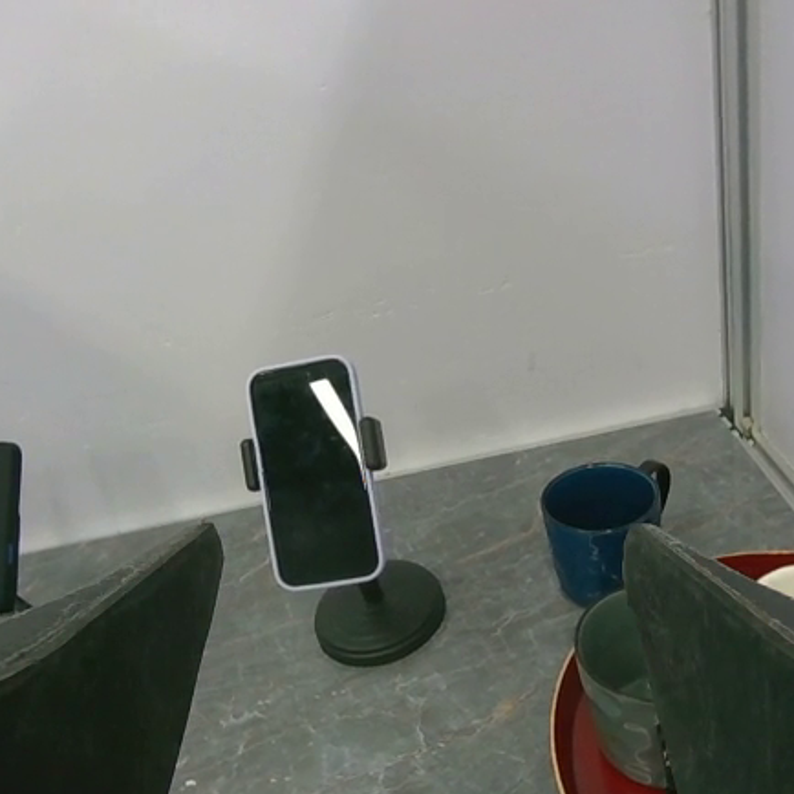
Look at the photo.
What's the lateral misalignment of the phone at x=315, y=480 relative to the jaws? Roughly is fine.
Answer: left: 7 centimeters
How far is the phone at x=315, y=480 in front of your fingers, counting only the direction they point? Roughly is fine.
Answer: 20 centimeters
